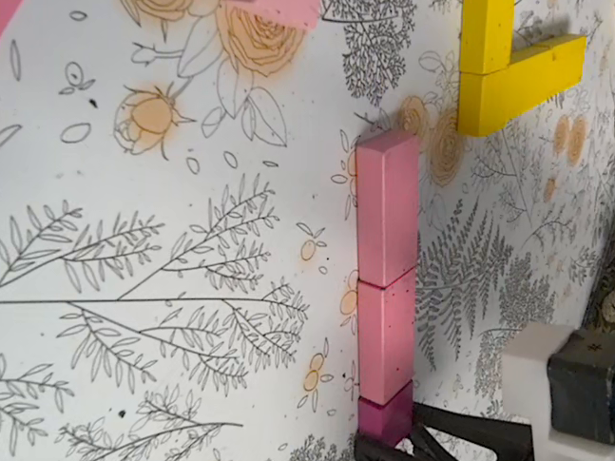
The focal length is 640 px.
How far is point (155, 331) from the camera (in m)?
0.204
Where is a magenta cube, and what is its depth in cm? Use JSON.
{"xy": [384, 423], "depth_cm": 32.0}
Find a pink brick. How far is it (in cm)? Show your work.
Position in the image: (384, 153)
Edge pixels: (387, 131), (387, 283)
Span in pixels = 283 − 131 = 152 px
Real span ≈ 6.3 cm
Depth = focal length × real span / span in pixels = 640 × 6.3 / 152 = 26.5 cm
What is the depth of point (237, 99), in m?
0.210
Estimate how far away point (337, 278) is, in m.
0.282
